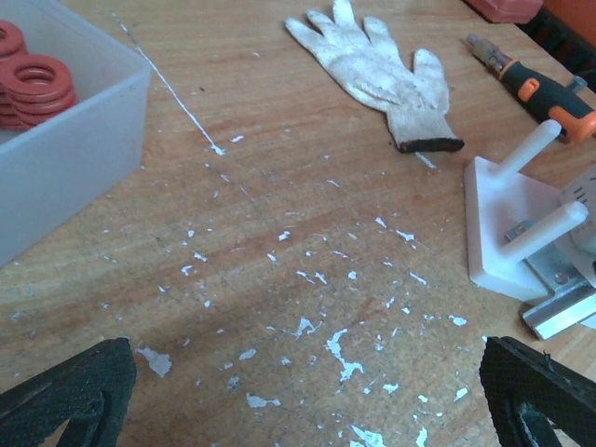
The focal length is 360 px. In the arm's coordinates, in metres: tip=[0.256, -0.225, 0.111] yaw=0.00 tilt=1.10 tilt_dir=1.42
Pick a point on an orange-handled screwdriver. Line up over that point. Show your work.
Orange-handled screwdriver: pixel (545, 98)
Where the gripper would land: (250, 415)
Offset right in the picture ≈ 0.287 m
Offset up in the picture ≈ 0.317 m
Picture right, in the arm's axes = (cos(yaw), sin(yaw)) = (cos(0.00), sin(0.00)) = (1.000, 0.000)
Picture up, in the arm's axes = (-sin(yaw), cos(yaw)) = (0.000, 1.000)
Move = offset right · picture right + offset up · picture up = 0.287 · (1.000, 0.000) + 0.317 · (0.000, 1.000) = (0.287, 0.317) m
Goal = tip + move = (0.256, -0.225) + (0.287, 0.317) = (0.543, 0.092) m
Length of the move = √(0.287² + 0.317²) = 0.428 m
Lined up before moving (within 0.02 m)? 0.428 ≥ 0.02, so no
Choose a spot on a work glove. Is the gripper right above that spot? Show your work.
Work glove: pixel (365, 64)
Where the gripper would land: (250, 415)
Offset right in the picture ≈ 0.082 m
Offset up in the picture ≈ 0.311 m
Picture right, in the arm's axes = (cos(yaw), sin(yaw)) = (cos(0.00), sin(0.00)) = (1.000, 0.000)
Picture up, in the arm's axes = (-sin(yaw), cos(yaw)) = (0.000, 1.000)
Move = offset right · picture right + offset up · picture up = 0.082 · (1.000, 0.000) + 0.311 · (0.000, 1.000) = (0.082, 0.311) m
Goal = tip + move = (0.256, -0.225) + (0.082, 0.311) = (0.338, 0.086) m
Length of the move = √(0.082² + 0.311²) = 0.322 m
Lined up (within 0.02 m)? 0.322 ≥ 0.02, so no
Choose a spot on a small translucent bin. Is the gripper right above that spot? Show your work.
Small translucent bin: pixel (60, 163)
Where the gripper would land: (250, 415)
Offset right in the picture ≈ -0.100 m
Offset up in the picture ≈ 0.087 m
Picture right, in the arm's axes = (cos(yaw), sin(yaw)) = (cos(0.00), sin(0.00)) = (1.000, 0.000)
Picture up, in the arm's axes = (-sin(yaw), cos(yaw)) = (0.000, 1.000)
Move = offset right · picture right + offset up · picture up = -0.100 · (1.000, 0.000) + 0.087 · (0.000, 1.000) = (-0.100, 0.087) m
Goal = tip + move = (0.256, -0.225) + (-0.100, 0.087) = (0.156, -0.138) m
Length of the move = √((-0.100)² + 0.087²) = 0.133 m
Lined up (within 0.02 m)? 0.133 ≥ 0.02, so no
